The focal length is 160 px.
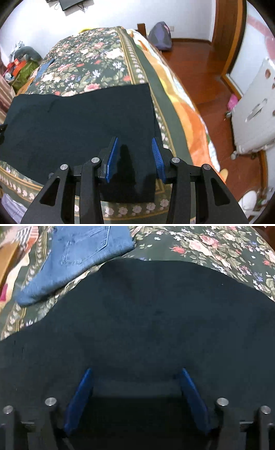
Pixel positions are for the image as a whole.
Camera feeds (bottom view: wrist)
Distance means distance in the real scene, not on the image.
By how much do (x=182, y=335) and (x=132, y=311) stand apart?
0.147ft

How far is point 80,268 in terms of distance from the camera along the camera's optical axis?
22.9 centimetres

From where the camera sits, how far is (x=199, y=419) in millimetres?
72

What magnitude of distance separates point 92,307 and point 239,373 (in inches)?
5.55

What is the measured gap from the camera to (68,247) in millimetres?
303

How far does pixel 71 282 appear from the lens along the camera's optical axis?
218mm

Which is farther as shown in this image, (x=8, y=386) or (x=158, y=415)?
(x=8, y=386)

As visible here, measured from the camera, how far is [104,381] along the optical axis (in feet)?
0.377

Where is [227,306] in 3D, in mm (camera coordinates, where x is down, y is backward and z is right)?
(-29, -136, 88)

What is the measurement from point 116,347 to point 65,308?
0.071 m

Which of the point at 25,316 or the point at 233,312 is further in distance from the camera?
the point at 25,316

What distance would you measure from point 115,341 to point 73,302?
0.207 ft

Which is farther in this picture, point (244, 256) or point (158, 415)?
point (244, 256)

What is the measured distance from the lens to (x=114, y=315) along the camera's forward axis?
0.131 m

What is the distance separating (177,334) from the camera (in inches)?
4.83

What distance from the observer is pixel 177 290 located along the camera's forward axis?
0.451ft

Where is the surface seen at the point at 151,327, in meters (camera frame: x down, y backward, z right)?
(-0.008, -0.124, 0.011)
